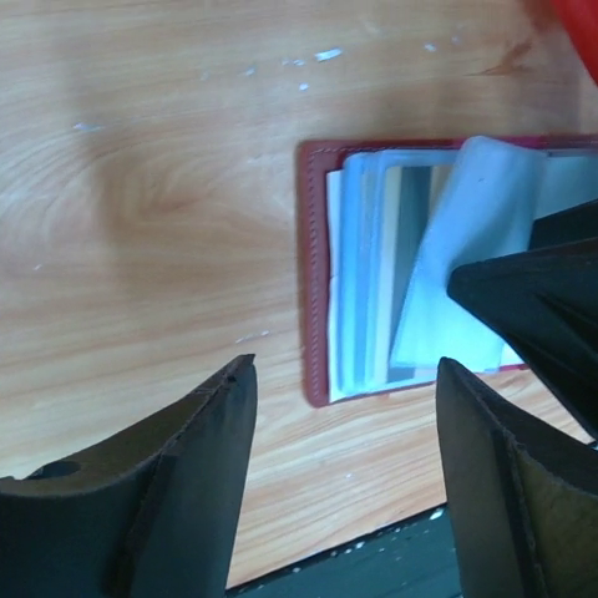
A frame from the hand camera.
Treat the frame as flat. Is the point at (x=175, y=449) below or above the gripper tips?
below
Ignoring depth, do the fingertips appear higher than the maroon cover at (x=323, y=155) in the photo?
no
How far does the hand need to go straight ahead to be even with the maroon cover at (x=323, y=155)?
~8 centimetres
